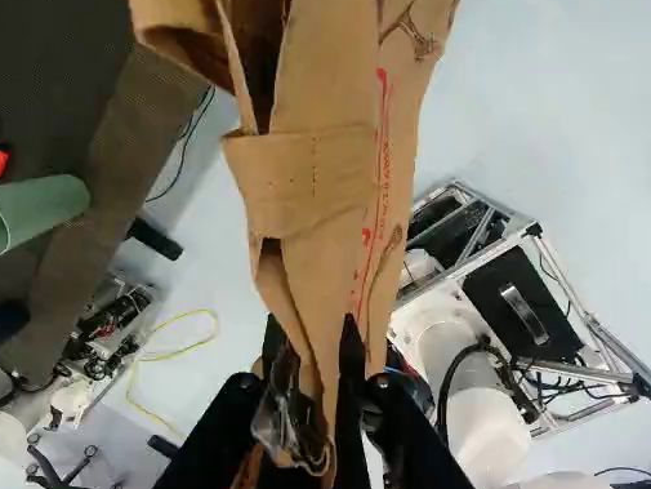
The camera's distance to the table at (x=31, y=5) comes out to 426 mm.
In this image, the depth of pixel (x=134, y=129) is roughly 485 mm.
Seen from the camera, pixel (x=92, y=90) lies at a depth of 466 mm.
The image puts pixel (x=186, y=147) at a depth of 1112 mm.
